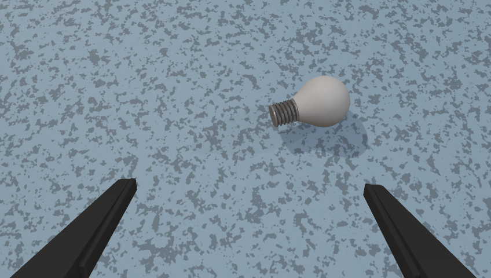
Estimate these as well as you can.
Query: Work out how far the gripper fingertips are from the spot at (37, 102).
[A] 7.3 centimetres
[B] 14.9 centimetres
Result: [B]
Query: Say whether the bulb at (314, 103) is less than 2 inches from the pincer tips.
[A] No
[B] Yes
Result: [A]
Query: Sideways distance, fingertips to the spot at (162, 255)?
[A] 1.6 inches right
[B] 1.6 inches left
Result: [B]
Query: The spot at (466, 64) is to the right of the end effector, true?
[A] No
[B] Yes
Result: [B]
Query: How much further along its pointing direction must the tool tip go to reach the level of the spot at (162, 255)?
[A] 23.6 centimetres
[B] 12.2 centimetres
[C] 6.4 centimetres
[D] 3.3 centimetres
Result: [D]
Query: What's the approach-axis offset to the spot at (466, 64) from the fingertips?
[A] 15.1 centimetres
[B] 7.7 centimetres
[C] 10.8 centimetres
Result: [C]
